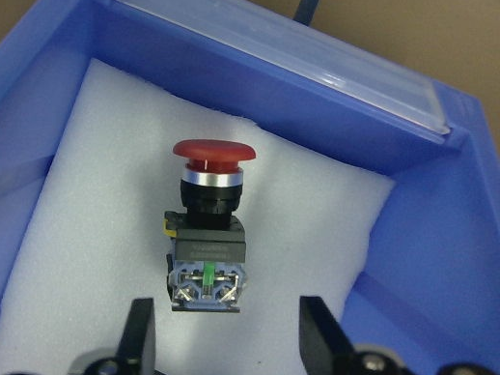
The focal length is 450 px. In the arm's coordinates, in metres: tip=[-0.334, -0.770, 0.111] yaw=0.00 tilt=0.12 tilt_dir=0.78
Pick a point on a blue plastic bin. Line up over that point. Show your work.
Blue plastic bin: pixel (424, 300)
Going straight down, the gripper lands at: (211, 284)
Gap right in the image ≈ 0.091 m
Gap up in the image ≈ -0.006 m
Image right, in the arm's axes = (cos(yaw), sin(yaw)) = (cos(0.00), sin(0.00)) = (1.000, 0.000)
Image up, in the arm's axes = (-sin(yaw), cos(yaw)) = (0.000, 1.000)
Move = gap right × image right + gap up × image up = 0.091 × (1.000, 0.000) + (-0.006) × (0.000, 1.000) = (0.091, -0.006) m
Target = tip + move = (-0.334, -0.770) + (0.091, -0.006) = (-0.243, -0.776) m
Distance to move = √(0.091² + (-0.006)²) = 0.091 m
Lined up before the move (within 0.02 m)? 0.091 ≥ 0.02, so no
